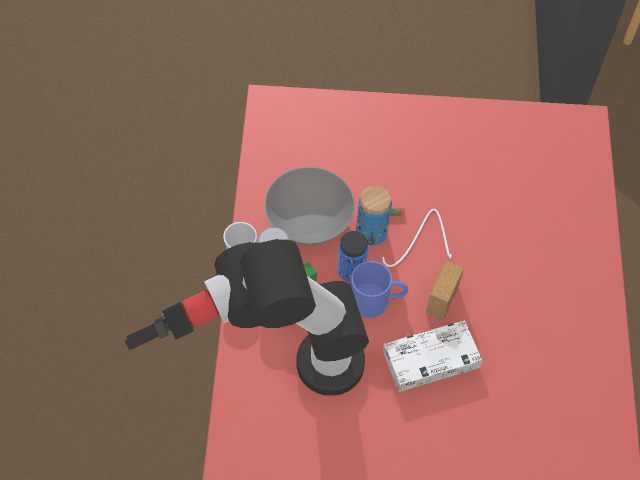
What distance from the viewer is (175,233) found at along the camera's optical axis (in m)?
3.22

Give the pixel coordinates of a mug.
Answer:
(374, 288)

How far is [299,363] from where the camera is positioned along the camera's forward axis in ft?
7.10

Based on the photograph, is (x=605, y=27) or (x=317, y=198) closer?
(x=317, y=198)

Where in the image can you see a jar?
[374, 214]

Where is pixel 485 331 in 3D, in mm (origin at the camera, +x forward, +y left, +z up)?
(2248, -340, -188)

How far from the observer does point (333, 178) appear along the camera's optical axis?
236.8cm

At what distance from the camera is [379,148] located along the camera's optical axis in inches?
97.44

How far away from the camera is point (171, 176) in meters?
3.32

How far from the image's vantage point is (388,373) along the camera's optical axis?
2.20 metres

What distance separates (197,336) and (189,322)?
1205mm

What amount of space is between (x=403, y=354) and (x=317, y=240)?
324 mm

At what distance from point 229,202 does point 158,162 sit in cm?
26.4

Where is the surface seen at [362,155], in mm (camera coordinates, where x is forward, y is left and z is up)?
(2464, -96, 190)

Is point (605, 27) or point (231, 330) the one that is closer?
point (231, 330)

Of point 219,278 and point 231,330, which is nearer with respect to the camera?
point 219,278

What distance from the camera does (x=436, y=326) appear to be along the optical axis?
2.25 metres

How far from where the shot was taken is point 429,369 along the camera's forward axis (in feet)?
7.09

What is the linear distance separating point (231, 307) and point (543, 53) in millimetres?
1978
